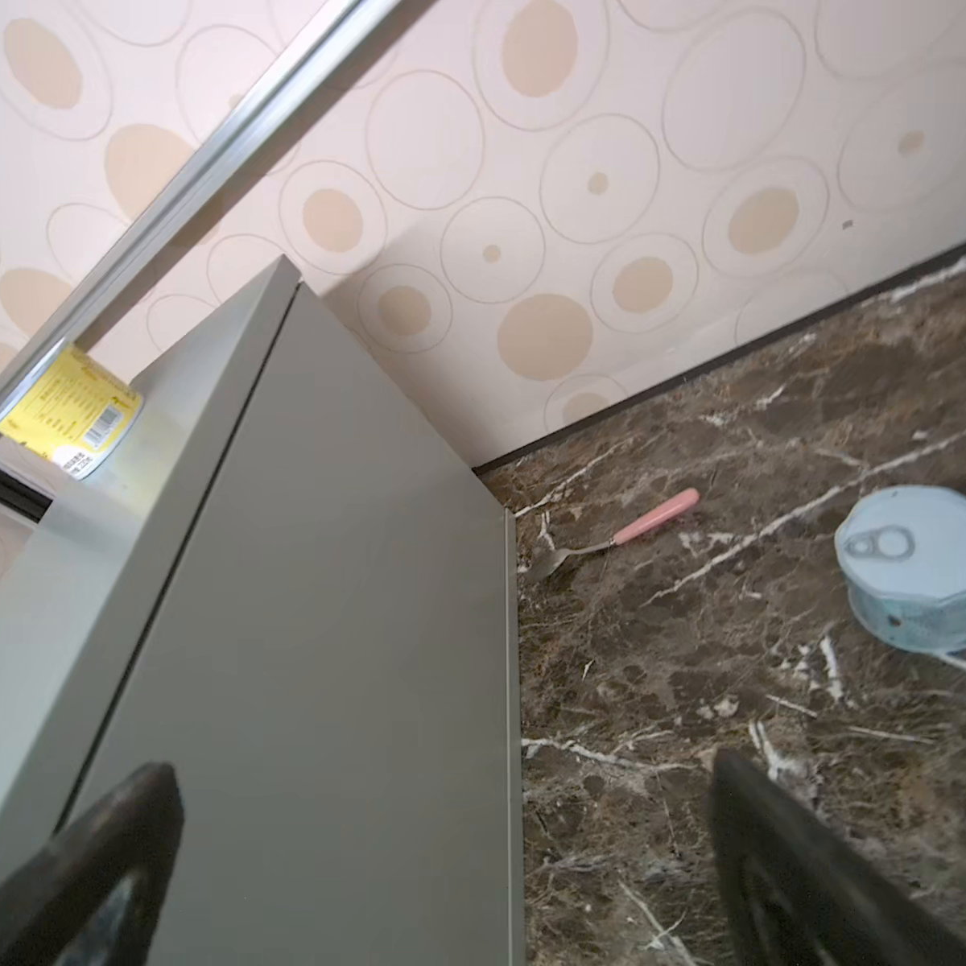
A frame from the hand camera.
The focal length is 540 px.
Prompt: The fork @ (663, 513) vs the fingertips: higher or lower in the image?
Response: Higher.

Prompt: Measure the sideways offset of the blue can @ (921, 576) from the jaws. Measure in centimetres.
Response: Right: 27.6 cm.

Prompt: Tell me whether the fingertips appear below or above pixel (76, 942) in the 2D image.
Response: Above.

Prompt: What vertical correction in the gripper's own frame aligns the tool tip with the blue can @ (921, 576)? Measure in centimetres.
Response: Down: 9.8 cm.

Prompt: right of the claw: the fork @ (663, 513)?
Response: Yes.

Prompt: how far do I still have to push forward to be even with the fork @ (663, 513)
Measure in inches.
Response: 14.1 in.

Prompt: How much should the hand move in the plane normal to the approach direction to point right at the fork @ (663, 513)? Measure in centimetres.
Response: Right: 20.3 cm / down: 15.7 cm.

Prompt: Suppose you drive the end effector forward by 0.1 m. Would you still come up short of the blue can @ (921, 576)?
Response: Yes.

